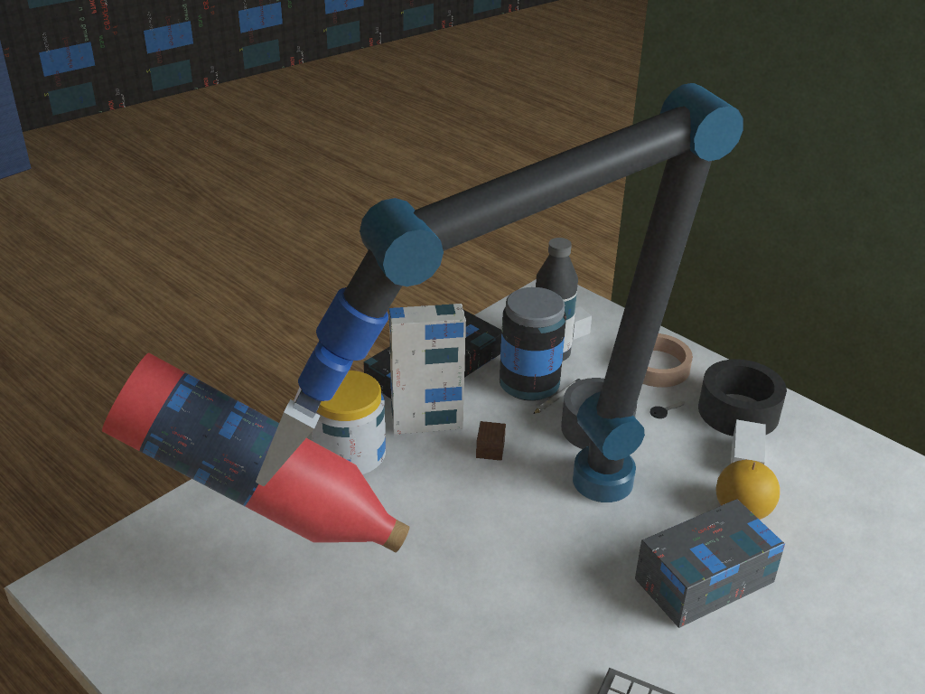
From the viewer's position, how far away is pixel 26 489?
2.317m

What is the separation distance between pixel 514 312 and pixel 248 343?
155.2 cm

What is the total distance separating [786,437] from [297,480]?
0.674 metres

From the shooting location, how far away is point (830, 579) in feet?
3.852

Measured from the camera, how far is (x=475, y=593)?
1148 mm

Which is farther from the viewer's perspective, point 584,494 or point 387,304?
point 584,494

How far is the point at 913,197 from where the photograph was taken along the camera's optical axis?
142.3 cm

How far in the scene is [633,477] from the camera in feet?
4.142

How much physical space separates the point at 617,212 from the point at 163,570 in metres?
2.459

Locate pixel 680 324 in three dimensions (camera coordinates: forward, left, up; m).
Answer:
(1.809, -0.373, 0.038)

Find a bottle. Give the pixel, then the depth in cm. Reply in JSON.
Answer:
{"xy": [238, 454], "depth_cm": 101.0}

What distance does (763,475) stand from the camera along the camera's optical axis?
3.980 feet

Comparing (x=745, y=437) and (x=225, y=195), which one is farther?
(x=225, y=195)

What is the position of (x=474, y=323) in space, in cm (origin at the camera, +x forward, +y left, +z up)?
(149.8, -1.7, 3.3)

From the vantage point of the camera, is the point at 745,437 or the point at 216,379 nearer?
the point at 745,437

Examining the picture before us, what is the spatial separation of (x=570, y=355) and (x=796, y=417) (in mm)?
316

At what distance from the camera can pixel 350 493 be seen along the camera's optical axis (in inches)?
40.77

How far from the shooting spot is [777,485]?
47.96 inches

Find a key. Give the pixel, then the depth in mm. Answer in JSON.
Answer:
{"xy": [663, 411], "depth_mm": 1401}
